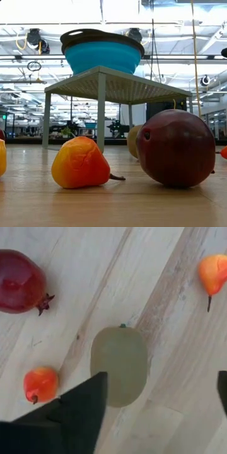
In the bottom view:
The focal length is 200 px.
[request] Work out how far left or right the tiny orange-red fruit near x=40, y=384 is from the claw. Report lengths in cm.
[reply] left: 9.8
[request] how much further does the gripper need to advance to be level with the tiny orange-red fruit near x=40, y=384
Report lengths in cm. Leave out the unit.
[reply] 5.6
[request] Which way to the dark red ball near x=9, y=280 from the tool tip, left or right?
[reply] left
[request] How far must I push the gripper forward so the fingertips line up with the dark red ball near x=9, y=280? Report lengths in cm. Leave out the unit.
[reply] 4.9
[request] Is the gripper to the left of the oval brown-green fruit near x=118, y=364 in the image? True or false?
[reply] false
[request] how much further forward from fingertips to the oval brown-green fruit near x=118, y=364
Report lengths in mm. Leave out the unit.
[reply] 47
